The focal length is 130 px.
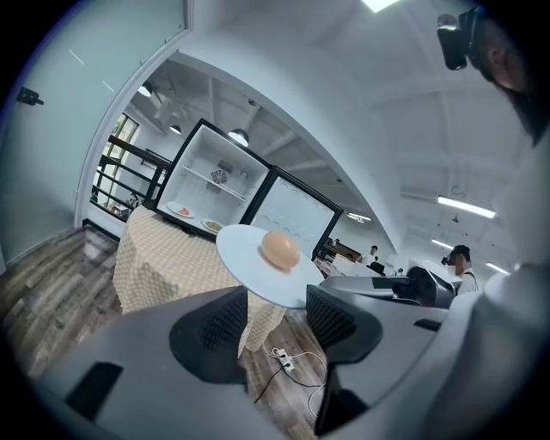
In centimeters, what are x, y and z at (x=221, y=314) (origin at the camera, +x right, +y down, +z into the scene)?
(-3.6, 6.1, 7.0)

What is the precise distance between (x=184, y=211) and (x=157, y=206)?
0.13 meters

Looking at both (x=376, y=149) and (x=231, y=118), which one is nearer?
(x=376, y=149)

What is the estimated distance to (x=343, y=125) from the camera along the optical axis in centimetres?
163.8

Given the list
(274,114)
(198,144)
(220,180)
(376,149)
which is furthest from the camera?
(376,149)

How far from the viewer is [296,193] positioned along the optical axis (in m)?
0.61

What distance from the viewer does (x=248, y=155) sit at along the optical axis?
22.28 inches

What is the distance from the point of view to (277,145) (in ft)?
12.79

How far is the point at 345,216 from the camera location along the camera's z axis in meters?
5.62

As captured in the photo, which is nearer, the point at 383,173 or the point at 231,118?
the point at 383,173

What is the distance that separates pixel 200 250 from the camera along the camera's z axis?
0.50m

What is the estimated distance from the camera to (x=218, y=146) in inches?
23.28

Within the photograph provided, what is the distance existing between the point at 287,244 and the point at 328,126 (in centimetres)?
211.1

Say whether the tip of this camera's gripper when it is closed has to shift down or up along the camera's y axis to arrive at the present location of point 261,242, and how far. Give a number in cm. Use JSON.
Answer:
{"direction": "up", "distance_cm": 2.8}

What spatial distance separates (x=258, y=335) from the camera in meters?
0.47

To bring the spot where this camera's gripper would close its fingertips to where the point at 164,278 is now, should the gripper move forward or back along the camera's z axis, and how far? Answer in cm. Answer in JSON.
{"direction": "forward", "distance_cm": 16.5}

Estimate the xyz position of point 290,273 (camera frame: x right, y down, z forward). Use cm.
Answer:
(1.5, 5.9, 13.8)

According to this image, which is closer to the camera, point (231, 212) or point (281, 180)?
point (281, 180)

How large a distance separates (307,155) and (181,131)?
4.84 m

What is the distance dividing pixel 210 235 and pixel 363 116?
9.663ft

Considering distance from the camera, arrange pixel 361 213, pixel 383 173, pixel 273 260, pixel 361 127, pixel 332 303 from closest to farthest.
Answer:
pixel 332 303 < pixel 273 260 < pixel 361 127 < pixel 383 173 < pixel 361 213

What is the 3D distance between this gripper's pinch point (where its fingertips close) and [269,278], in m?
0.02

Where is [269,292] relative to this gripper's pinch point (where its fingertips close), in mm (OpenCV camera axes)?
(-14, 13, 0)

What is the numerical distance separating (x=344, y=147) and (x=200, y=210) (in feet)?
7.03

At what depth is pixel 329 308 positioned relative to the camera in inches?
3.06

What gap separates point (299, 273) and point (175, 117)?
6.48m

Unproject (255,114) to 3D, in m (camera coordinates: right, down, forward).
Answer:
(-0.566, -2.943, 2.978)
